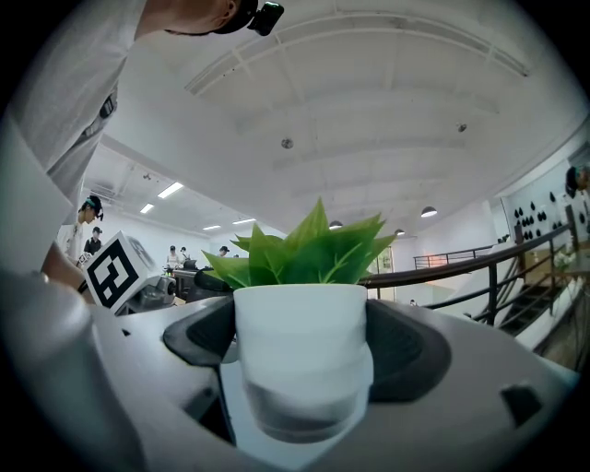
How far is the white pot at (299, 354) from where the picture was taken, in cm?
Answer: 5.8 cm
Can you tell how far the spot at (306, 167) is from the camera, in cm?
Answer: 354.7 cm
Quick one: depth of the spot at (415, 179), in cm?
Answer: 360.7 cm
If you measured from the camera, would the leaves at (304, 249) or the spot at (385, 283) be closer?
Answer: The leaves at (304, 249)
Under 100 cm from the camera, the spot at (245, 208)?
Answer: No
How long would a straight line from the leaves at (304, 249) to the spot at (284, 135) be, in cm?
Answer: 320.7 cm
